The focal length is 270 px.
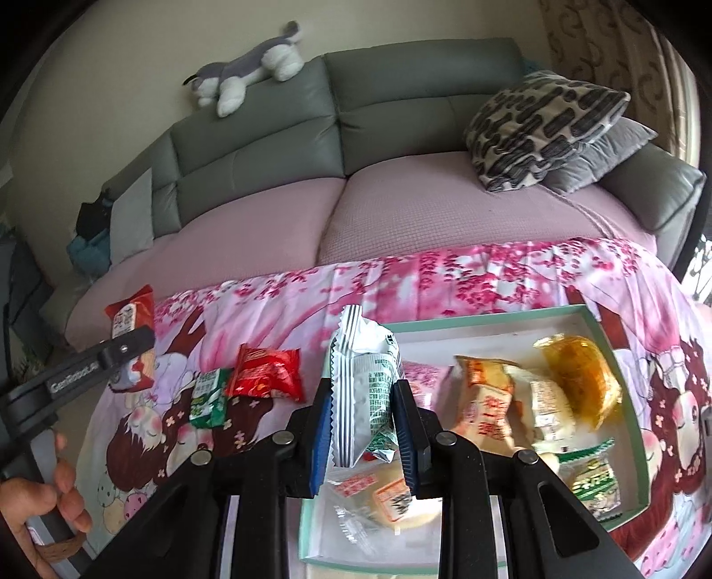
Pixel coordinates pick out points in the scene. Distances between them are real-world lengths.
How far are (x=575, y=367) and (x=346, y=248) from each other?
40.5 centimetres

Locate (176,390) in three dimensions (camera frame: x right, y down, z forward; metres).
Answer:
(-0.263, 0.109, 0.317)

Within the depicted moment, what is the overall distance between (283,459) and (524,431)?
19.0cm

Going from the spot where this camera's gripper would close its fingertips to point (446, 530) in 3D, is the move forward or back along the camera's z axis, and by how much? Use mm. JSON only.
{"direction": "back", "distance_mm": 84}

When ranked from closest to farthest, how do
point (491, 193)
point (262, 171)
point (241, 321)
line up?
point (241, 321)
point (491, 193)
point (262, 171)

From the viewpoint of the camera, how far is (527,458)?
60 millimetres

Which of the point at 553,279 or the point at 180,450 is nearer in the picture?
the point at 180,450

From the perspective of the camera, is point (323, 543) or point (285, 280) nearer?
point (323, 543)

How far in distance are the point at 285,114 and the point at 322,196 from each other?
435 mm

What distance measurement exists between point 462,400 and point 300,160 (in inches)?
36.68

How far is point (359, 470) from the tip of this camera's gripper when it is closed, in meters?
0.085

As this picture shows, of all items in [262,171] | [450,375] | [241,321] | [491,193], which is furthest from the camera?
[262,171]

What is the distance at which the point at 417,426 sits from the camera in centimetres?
8.4

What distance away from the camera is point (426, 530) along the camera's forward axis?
16.1 cm

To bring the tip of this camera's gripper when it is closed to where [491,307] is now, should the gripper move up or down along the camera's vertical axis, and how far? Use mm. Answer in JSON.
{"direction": "up", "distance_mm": 45}

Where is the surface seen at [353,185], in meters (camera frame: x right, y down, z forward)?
(-0.020, -0.368, 0.724)

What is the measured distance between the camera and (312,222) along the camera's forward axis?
63.2 centimetres

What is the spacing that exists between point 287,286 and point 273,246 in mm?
196

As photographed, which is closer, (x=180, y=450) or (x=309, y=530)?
(x=309, y=530)

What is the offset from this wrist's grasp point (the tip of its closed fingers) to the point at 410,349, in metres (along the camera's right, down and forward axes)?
(0.052, 0.001, 0.155)

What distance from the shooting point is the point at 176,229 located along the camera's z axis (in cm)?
101.7

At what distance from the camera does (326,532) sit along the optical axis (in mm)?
175

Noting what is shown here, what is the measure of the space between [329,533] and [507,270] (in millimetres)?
367

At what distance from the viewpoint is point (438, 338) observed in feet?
0.924

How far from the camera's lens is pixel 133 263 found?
2.809 ft

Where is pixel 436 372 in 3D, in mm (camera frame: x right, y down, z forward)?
(66, 50, 228)

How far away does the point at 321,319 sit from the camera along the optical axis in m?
0.349
